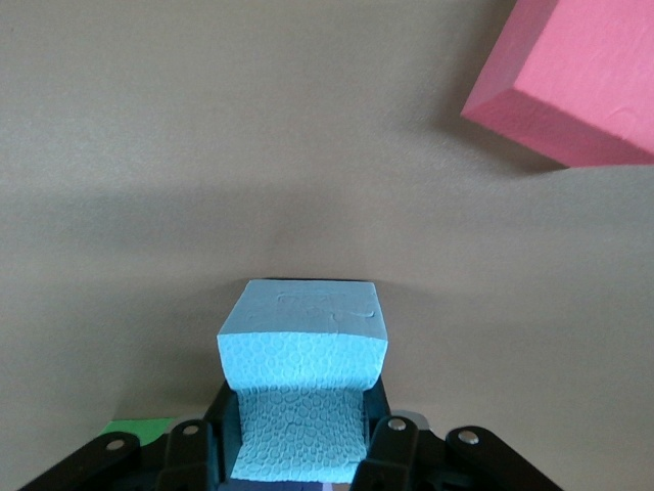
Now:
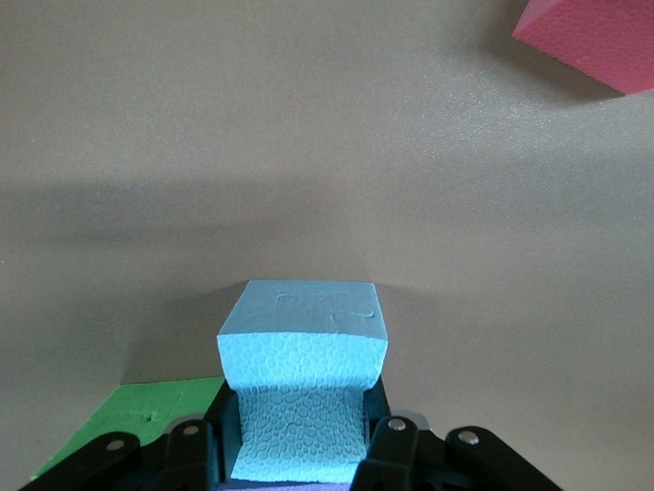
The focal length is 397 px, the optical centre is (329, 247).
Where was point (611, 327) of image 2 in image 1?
[566, 381]
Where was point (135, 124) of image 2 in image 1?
[118, 194]
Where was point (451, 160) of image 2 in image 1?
[407, 226]
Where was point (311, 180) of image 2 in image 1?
[278, 244]
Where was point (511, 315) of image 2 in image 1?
[469, 369]
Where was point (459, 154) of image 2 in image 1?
[415, 221]
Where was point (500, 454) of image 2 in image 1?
on the gripper
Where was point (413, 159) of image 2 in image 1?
[372, 225]
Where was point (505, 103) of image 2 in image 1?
[457, 175]
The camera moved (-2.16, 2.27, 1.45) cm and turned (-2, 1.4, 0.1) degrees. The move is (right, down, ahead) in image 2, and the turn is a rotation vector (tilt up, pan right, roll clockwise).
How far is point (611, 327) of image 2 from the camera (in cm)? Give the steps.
Match in image 1: (566, 381)
Lens distortion: small
Corrected for the turn = (566, 381) rotated by (2, -1.4, -0.1) degrees = (551, 364)
Parallax in x = 551 - 611 = -60 px
Pixels from centre = 551 - 329 = 222 px
Depth = (focal length · move right - pixels from centre · move ahead) / parallax = (397 · (-2.16) - 222 · 1.45) / (-60) = (-857.52 - 321.9) / (-60) = -1179.42 / (-60) = 19.7 cm
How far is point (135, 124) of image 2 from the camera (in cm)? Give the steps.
Match in image 1: (118, 194)
Lens distortion: small
Corrected for the turn = (118, 194) rotated by (2, -1.4, -0.1) degrees = (104, 179)
Parallax in y = 179 - 124 = 55 px
Pixels from centre = 179 - 247 = -68 px
Depth = (focal length · move down - pixels from centre · move ahead) / parallax = (397 · 2.27 - (-68) · 1.45) / 55 = (901.19 - (-98.6)) / 55 = 999.79 / 55 = 18.2 cm
